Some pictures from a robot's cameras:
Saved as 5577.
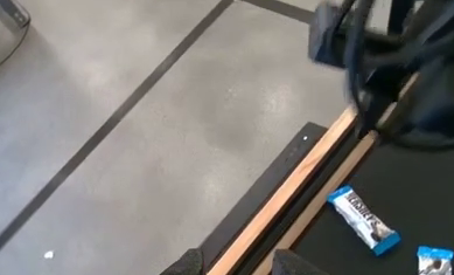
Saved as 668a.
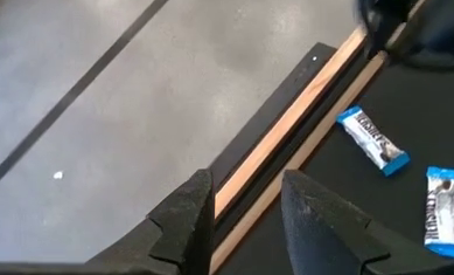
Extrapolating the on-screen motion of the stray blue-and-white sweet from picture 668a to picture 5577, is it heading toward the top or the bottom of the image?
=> the bottom
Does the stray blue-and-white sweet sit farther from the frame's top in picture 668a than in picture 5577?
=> no
